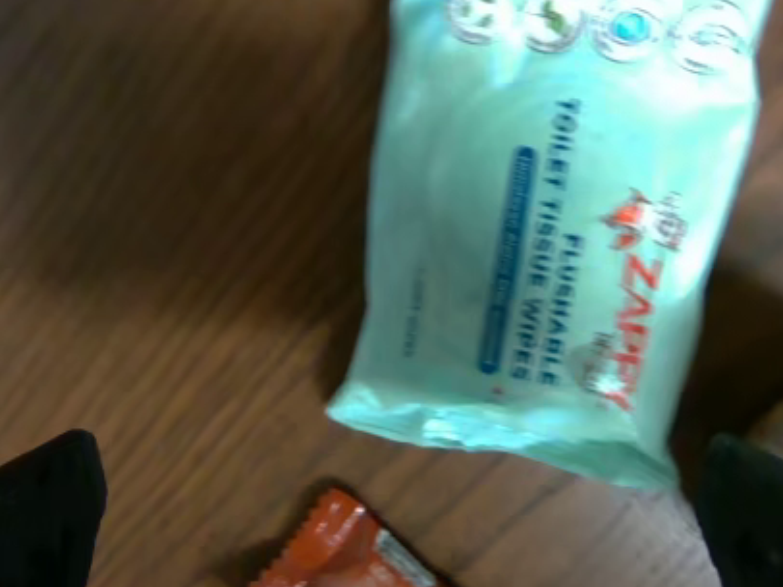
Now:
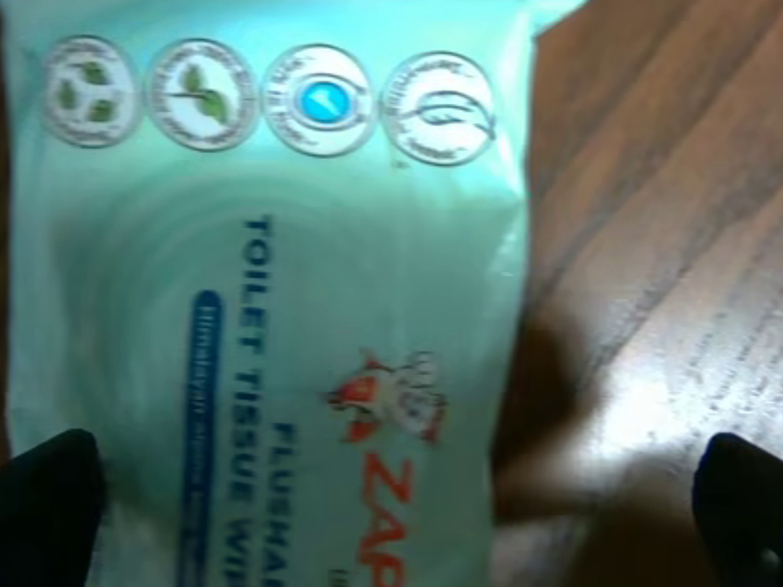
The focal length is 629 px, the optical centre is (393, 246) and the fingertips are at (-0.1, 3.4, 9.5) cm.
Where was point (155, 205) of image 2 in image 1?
[503, 85]
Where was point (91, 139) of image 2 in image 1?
[475, 38]
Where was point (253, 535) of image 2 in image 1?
[542, 310]
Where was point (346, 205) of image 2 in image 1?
[631, 96]
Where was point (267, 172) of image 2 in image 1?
[582, 70]
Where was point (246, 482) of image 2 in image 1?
[541, 274]
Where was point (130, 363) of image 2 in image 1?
[465, 190]
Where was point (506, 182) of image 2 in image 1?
[744, 88]
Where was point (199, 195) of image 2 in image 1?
[534, 82]
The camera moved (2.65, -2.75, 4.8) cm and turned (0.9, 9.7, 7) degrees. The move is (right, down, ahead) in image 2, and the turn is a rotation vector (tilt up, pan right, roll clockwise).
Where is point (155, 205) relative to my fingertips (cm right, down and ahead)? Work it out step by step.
In image 1: (503, 85)
Lens distortion: small
With the camera's turn undone = (503, 85) rotated by (-0.9, -9.7, -7) degrees = (376, 92)
Disparity in x = 376 - 155 = 221 px
Pixels from centre = 376 - 393 = -17 px
Depth = (focal length * move right - pixels from centre * move ahead) / disparity = (629 * 2.65 - (-17) * 4.8) / 221 = (1666.85 - (-81.6)) / 221 = 1748.45 / 221 = 7.9 cm
Right of the camera = (x - centre x) * depth / focal length = (155 - 393) * 7.9 / 629 = -3.0 cm
Down from the camera = (y - centre y) * depth / focal length = (205 - 246) * 7.9 / 629 = -0.5 cm
From the fingertips = (right, down, depth) - fingertips = (-3.0, -0.5, 7.9) - (-0.1, 3.4, 9.5) = (-2.9, -3.9, -1.6) cm
Between the fingers? no
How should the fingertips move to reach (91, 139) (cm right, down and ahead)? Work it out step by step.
In image 1: (475, 38)
Lens distortion: small
With the camera's turn undone = (475, 38) rotated by (-0.9, -9.7, -7) degrees = (343, 48)
Disparity in x = 343 - 91 = 252 px
Pixels from centre = 343 - 393 = -50 px
Depth = (focal length * move right - pixels from centre * move ahead) / disparity = (629 * 2.65 - (-50) * 4.8) / 252 = (1666.85 - (-240)) / 252 = 1906.85 / 252 = 7.6 cm
Right of the camera = (x - centre x) * depth / focal length = (91 - 393) * 7.6 / 629 = -3.6 cm
Down from the camera = (y - centre y) * depth / focal length = (139 - 246) * 7.6 / 629 = -1.3 cm
From the fingertips = (right, down, depth) - fingertips = (-3.6, -1.3, 7.6) - (-0.1, 3.4, 9.5) = (-3.5, -4.7, -1.9) cm
Between the fingers? no
